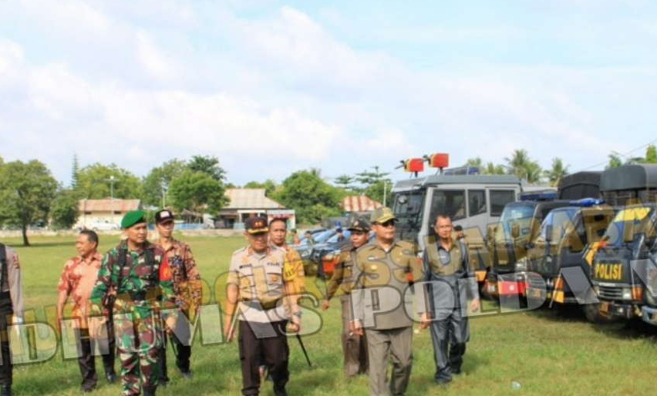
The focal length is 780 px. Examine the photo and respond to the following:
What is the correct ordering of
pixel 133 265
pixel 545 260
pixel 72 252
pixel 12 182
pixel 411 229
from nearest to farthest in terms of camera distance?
pixel 133 265 < pixel 545 260 < pixel 411 229 < pixel 72 252 < pixel 12 182

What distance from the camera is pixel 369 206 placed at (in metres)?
40.3

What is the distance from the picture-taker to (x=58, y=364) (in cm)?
979

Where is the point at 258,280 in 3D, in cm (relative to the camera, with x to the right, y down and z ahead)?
(-65, 78, 729)

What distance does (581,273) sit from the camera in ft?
39.9

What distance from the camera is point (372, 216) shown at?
750cm

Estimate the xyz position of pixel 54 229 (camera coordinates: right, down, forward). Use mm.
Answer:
(-25727, 3066, 74678)

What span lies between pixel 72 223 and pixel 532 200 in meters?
60.4

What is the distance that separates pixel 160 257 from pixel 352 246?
83.8 inches

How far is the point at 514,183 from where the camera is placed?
1763 cm

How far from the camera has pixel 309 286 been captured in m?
19.0

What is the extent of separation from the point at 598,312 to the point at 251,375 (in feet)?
21.8

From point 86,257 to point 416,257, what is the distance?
352 centimetres

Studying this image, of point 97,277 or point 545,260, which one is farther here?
point 545,260

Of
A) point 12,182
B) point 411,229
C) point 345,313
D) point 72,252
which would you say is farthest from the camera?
point 12,182

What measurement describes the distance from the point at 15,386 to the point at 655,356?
729 cm

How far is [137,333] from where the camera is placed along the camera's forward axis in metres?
6.99

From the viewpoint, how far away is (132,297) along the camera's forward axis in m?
7.03

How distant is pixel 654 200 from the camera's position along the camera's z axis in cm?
1443

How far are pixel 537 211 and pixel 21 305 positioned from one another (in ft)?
33.5

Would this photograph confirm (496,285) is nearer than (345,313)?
No

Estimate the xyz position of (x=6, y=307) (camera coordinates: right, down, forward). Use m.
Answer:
(-2.99, 1.03, 7.39)

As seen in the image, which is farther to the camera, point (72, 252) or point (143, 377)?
point (72, 252)
